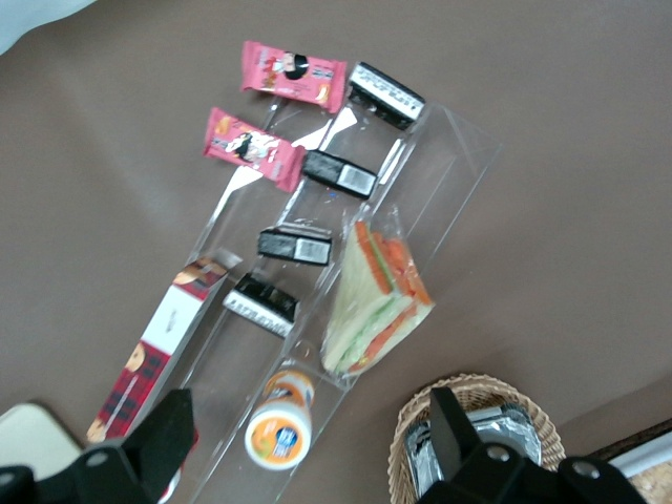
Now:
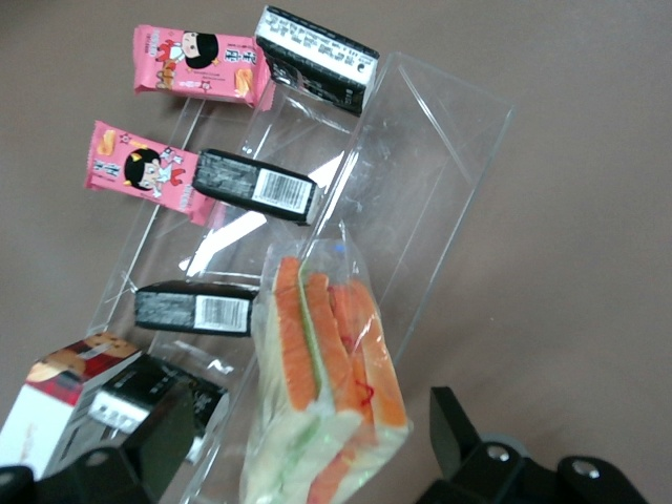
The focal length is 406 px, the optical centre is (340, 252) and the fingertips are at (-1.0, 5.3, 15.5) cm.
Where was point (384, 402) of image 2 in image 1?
[420, 296]
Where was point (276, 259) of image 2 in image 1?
[350, 221]
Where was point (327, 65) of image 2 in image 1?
[392, 104]
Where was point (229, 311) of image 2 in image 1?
[317, 250]
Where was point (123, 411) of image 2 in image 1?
[245, 304]
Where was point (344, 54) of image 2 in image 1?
[404, 98]
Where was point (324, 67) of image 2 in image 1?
[391, 106]
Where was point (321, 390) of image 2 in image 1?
[394, 287]
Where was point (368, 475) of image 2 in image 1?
[403, 336]
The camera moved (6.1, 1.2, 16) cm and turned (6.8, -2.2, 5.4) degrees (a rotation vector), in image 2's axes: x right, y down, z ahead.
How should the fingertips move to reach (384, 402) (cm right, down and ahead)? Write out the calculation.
In image 1: (420, 296)
Lens distortion: small
With the camera's turn undone = (420, 296) rotated by (-6.8, 2.2, -5.4) degrees = (444, 337)
Parallax in y = 337 - 402 = -65 px
Pixels from centre = 337 - 252 = 85 px
Depth = (focal length * move down - pixels from centre * move ahead) / parallax = (406 * 1.2 - 85 * 16) / (-65) = (487.2 - 1360) / (-65) = -872.8 / (-65) = 13.4 cm
Right of the camera = (x - centre x) * depth / focal length = (384 - 340) * 13.4 / 406 = 1.5 cm
Down from the camera = (y - centre y) * depth / focal length = (402 - 252) * 13.4 / 406 = 5.0 cm
From the fingertips = (right, down, depth) - fingertips = (1.5, 5.0, 13.4) - (-1.0, 5.3, 15.5) = (2.5, -0.3, -2.1) cm
Between the fingers? maybe
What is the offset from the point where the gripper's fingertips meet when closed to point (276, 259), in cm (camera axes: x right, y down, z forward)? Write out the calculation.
In image 1: (350, 221)
Lens distortion: small
With the camera's turn undone = (350, 221) rotated by (-6.8, 2.2, -5.4) degrees = (365, 268)
Parallax in x = 365 - 276 = 89 px
Pixels from centre = 365 - 340 = 25 px
Depth = (focal length * move right - pixels from centre * move ahead) / parallax = (406 * 6.1 - 25 * 16) / 89 = (2476.6 - 400) / 89 = 2076.6 / 89 = 23.3 cm
Right of the camera = (x - centre x) * depth / focal length = (276 - 340) * 23.3 / 406 = -3.7 cm
Down from the camera = (y - centre y) * depth / focal length = (259 - 252) * 23.3 / 406 = 0.4 cm
From the fingertips = (right, down, depth) - fingertips = (-3.7, 0.4, 23.3) - (-1.0, 5.3, 15.5) = (-2.7, -4.9, 7.8) cm
Between the fingers? no
